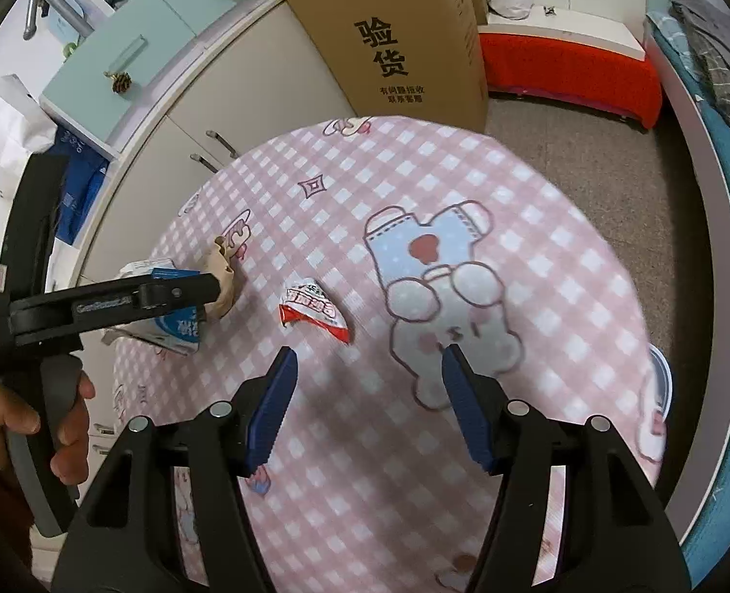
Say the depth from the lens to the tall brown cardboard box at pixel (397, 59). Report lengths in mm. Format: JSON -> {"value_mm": 667}
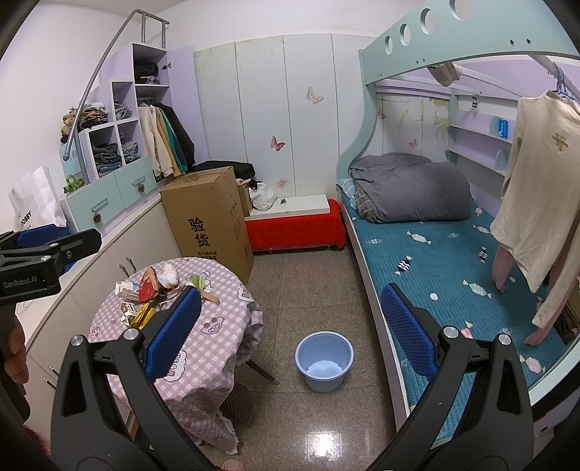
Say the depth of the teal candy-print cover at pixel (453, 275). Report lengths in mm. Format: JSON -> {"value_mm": 862}
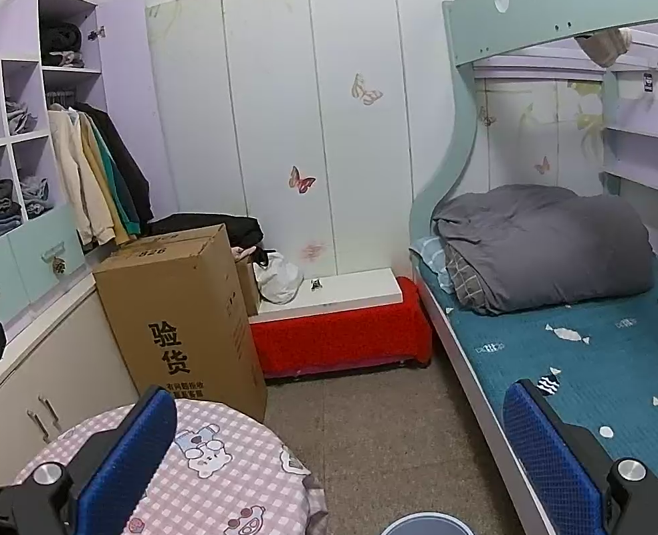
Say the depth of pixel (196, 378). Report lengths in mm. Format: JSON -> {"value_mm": 1452}
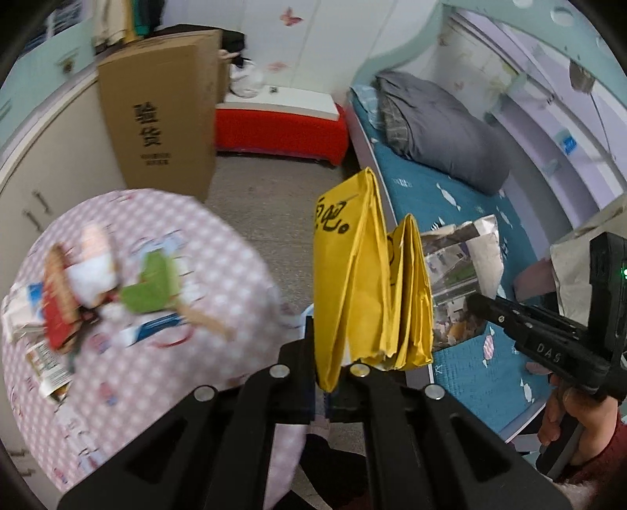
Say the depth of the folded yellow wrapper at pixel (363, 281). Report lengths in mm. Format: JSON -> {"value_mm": 95}
